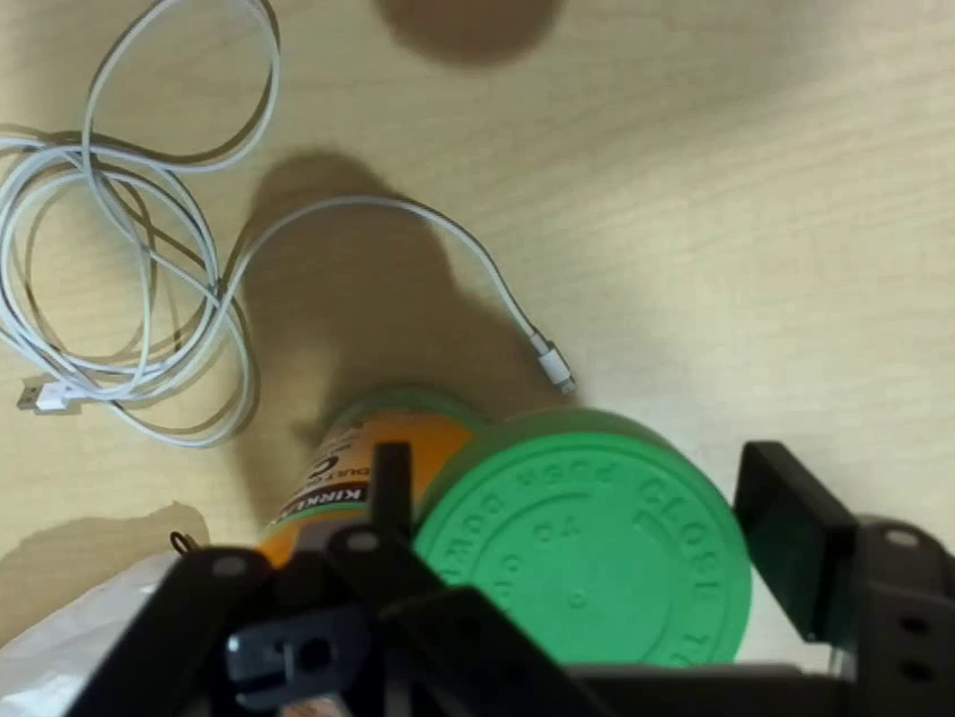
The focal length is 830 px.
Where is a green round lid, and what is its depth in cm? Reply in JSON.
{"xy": [578, 523], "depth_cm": 15.2}
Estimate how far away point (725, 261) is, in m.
0.35
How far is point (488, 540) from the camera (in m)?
0.15
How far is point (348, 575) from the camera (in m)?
0.11
